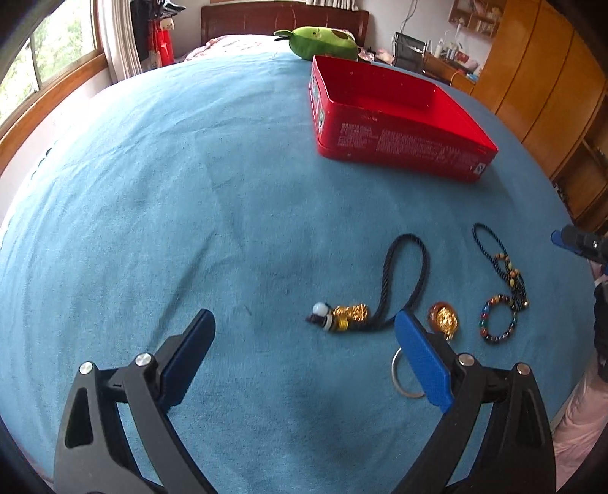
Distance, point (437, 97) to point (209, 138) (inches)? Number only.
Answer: 16.4
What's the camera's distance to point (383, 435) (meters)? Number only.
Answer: 0.120
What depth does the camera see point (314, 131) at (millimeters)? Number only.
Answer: 272
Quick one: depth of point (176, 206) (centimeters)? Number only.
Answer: 19.3
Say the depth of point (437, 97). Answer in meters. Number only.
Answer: 0.328
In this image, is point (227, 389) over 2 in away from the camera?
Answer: yep
